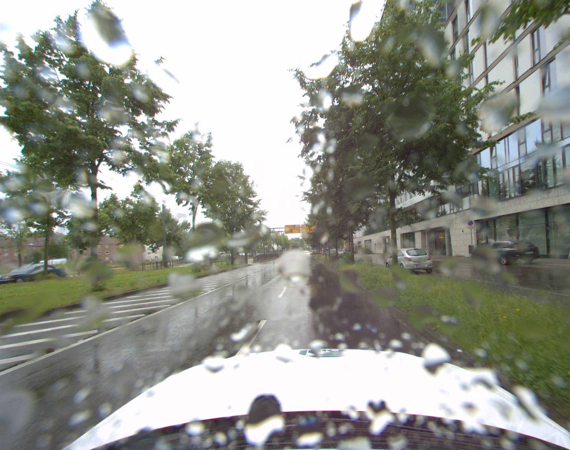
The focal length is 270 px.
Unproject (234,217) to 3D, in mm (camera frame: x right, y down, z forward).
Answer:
(-5547, -764, 31667)

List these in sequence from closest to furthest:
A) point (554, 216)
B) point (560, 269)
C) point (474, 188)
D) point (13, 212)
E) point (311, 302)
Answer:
point (560, 269) < point (554, 216) < point (13, 212) < point (474, 188) < point (311, 302)

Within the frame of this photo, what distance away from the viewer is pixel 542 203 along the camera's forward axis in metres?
16.8

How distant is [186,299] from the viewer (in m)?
9.48

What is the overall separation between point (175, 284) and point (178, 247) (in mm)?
60153

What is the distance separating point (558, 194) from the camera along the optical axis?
15.7 m

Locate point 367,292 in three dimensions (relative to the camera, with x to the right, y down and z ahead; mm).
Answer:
(2903, 2330, 8997)

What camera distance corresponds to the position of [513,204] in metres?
19.4

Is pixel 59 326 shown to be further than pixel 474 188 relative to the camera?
No

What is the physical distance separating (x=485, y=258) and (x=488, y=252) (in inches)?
16.2

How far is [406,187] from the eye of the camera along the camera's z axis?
10.6 meters

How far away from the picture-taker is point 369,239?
221ft

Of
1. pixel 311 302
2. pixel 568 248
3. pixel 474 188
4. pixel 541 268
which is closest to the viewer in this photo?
pixel 541 268

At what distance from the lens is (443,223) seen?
3017cm

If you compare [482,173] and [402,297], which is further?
[482,173]

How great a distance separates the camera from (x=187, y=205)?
24217 millimetres

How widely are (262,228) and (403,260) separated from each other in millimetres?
39036

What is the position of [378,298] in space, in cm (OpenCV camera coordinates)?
(272, 210, 736)

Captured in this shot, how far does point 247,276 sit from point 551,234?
70.4 feet

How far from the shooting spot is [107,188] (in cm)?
1040

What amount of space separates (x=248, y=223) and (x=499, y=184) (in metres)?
23.6

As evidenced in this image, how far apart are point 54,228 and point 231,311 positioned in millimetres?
24406

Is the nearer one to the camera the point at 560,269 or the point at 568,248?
the point at 560,269
